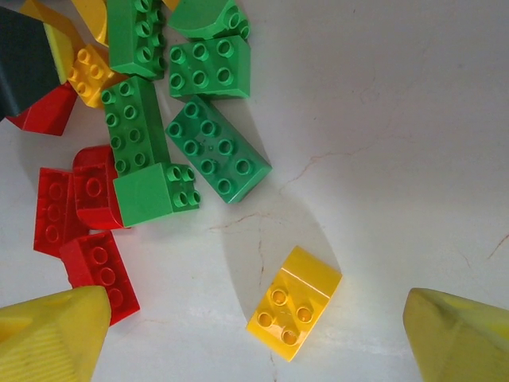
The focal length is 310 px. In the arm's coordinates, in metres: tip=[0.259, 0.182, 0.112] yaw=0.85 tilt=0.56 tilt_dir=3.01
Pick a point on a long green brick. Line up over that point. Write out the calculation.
Long green brick: at (215, 147)
Going straight down, the gripper lands at: (310, 245)
Gap right in the picture ~ -0.054 m
Gap up in the picture ~ 0.058 m
Picture right, in the arm's axes = (cos(yaw), sin(yaw)) = (cos(0.85), sin(0.85)) = (0.660, 0.751)
Picture up, in the arm's axes = (-sin(yaw), cos(yaw)) = (-0.751, 0.660)
Move = gap right * picture right + gap up * picture up = -0.054 * (0.660, 0.751) + 0.058 * (-0.751, 0.660) = (-0.079, -0.002) m
New position = tip + move = (0.259, 0.182) + (-0.079, -0.002) = (0.180, 0.180) m
Distance to move = sqrt((-0.079)**2 + (-0.002)**2) = 0.079 m
Lined up to begin with (within 0.02 m)? 0.079 >= 0.02, so no
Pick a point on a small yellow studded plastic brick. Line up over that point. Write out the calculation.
Small yellow studded plastic brick: at (91, 76)
Going straight down, the gripper lands at: (310, 245)
Gap right in the picture ~ -0.147 m
Gap up in the picture ~ 0.109 m
Picture right, in the arm's axes = (cos(yaw), sin(yaw)) = (cos(0.85), sin(0.85)) = (0.660, 0.751)
Picture up, in the arm's axes = (-sin(yaw), cos(yaw)) = (-0.751, 0.660)
Move = gap right * picture right + gap up * picture up = -0.147 * (0.660, 0.751) + 0.109 * (-0.751, 0.660) = (-0.179, -0.038) m
New position = tip + move = (0.259, 0.182) + (-0.179, -0.038) = (0.080, 0.144) m
Distance to move = sqrt((-0.179)**2 + (-0.038)**2) = 0.183 m
Lined up to begin with (within 0.02 m)? 0.183 >= 0.02, so no
